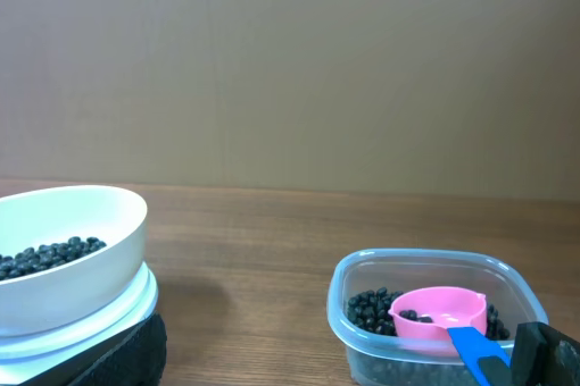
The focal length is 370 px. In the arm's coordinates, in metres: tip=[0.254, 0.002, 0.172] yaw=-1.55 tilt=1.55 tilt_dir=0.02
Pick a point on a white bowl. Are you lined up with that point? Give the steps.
White bowl: pixel (39, 301)
Spot straight below the gripper: below the picture
Gap right in the picture ≈ -0.211 m
Gap up in the picture ≈ 0.129 m
Picture right, in the arm's axes = (cos(yaw), sin(yaw)) = (cos(-1.55), sin(-1.55)) = (0.021, -1.000)
Picture up, in the arm's axes = (-sin(yaw), cos(yaw)) = (1.000, 0.021)
Move = gap right × picture right + gap up × picture up = -0.211 × (0.021, -1.000) + 0.129 × (1.000, 0.021) = (0.125, 0.214) m
Target = tip + move = (0.254, 0.002) + (0.125, 0.214) = (0.379, 0.216) m
Distance to move = √(0.125² + 0.214²) = 0.248 m
Lined up (within 0.02 m)? 0.248 ≥ 0.02, so no
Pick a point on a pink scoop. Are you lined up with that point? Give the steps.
Pink scoop: pixel (452, 304)
Spot straight below the gripper: below the picture
Gap right in the picture ≈ 0.097 m
Gap up in the picture ≈ 0.181 m
Picture right, in the arm's axes = (cos(yaw), sin(yaw)) = (cos(-1.55), sin(-1.55)) = (0.021, -1.000)
Picture up, in the arm's axes = (-sin(yaw), cos(yaw)) = (1.000, 0.021)
Move = gap right × picture right + gap up × picture up = 0.097 × (0.021, -1.000) + 0.181 × (1.000, 0.021) = (0.183, -0.093) m
Target = tip + move = (0.254, 0.002) + (0.183, -0.093) = (0.437, -0.091) m
Distance to move = √(0.183² + (-0.093)²) = 0.205 m
Lined up (within 0.02 m)? 0.205 ≥ 0.02, so no
